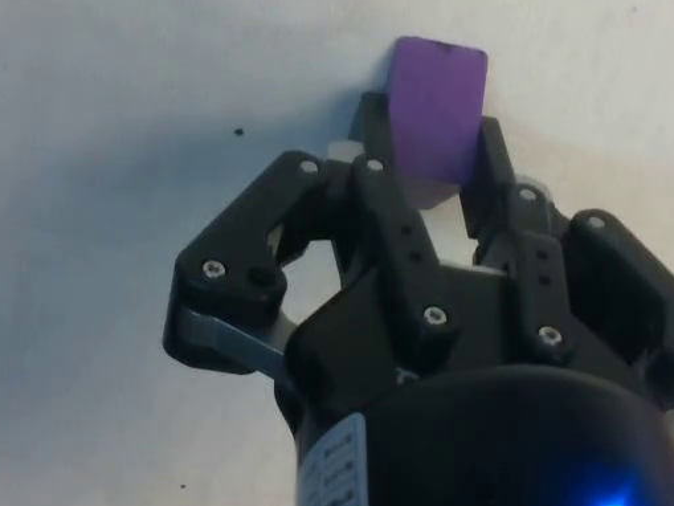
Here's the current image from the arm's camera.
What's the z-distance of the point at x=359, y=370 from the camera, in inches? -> 5.3 inches
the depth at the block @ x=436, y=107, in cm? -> 24.1 centimeters
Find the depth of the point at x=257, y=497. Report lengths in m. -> 0.374 meters
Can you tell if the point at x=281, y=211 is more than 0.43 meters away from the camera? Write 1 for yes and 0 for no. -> 0
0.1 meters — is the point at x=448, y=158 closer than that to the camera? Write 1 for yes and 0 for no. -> 0
